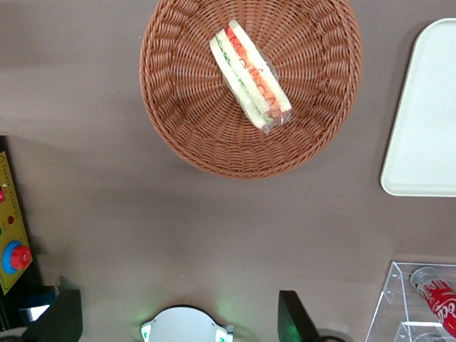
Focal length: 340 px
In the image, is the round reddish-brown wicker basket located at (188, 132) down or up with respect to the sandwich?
down
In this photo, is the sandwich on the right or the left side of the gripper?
right
